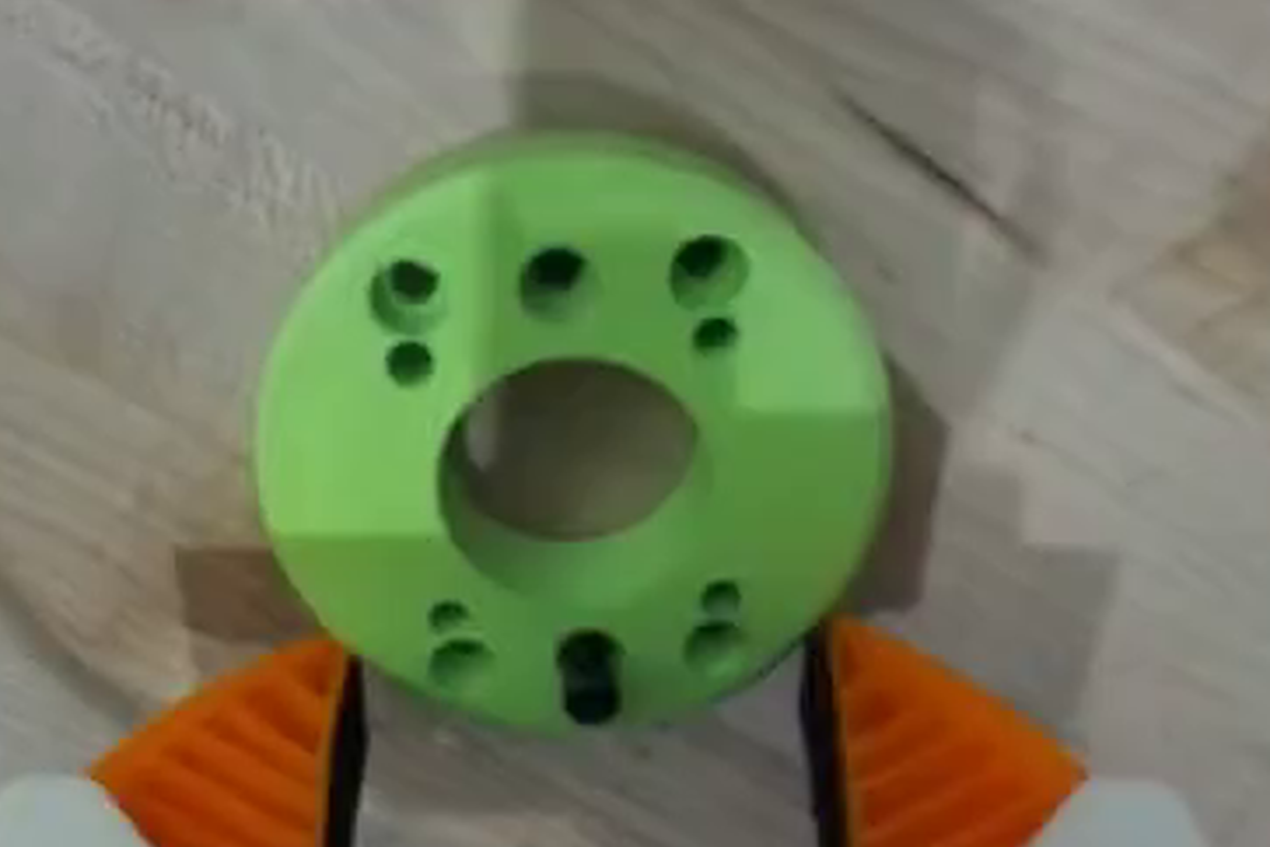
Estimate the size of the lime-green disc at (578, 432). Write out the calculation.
Actual span ≈ 8.5 cm
Edges: (257, 432), (886, 432)
Span in the image = 886 - 257 = 629 px
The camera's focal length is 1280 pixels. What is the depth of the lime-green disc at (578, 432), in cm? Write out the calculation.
Distance from the camera = focal length * actual span / span in the image = 1280 * 8.5 / 629 = 17.3 cm
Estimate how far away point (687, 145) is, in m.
0.172
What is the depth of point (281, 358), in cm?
16.8
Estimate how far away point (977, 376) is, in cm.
18.9
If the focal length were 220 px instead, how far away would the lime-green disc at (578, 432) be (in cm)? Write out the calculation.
Distance from the camera = focal length * actual span / span in the image = 220 * 8.5 / 629 = 3.0 cm
